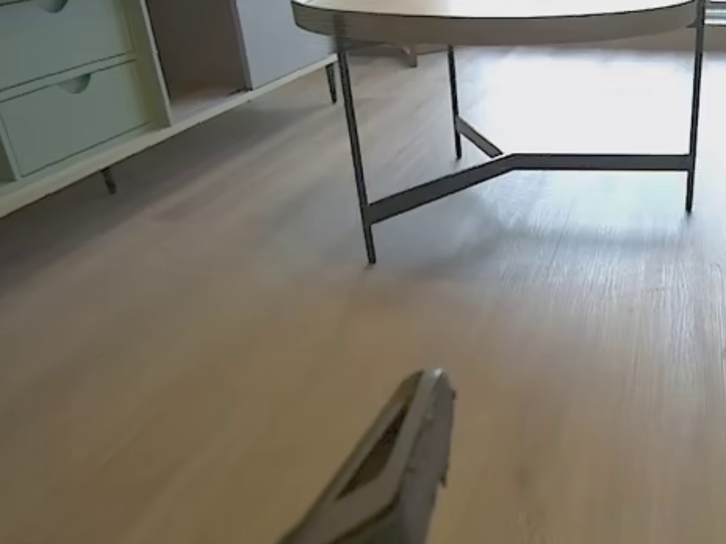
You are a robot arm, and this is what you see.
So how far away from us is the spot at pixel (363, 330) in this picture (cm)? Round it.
131 cm

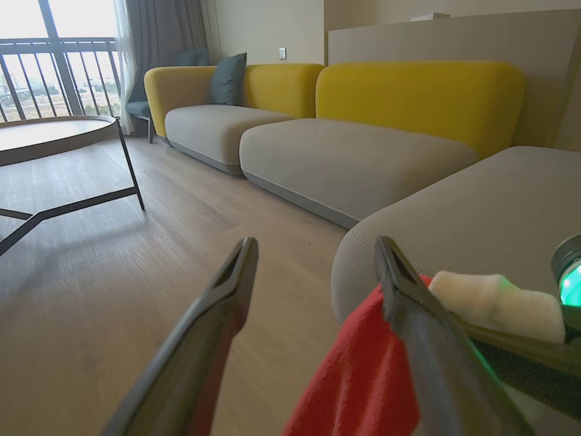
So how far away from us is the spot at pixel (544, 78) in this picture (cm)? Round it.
110 cm

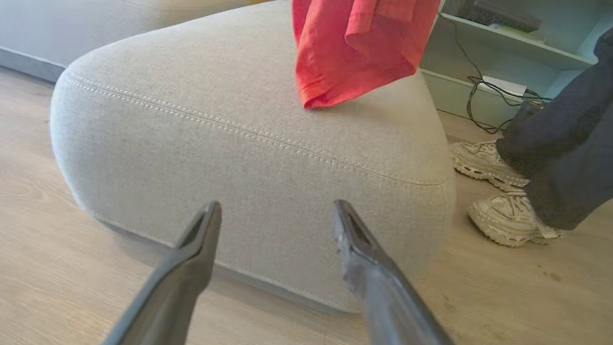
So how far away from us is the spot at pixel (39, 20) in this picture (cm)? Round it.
70 cm

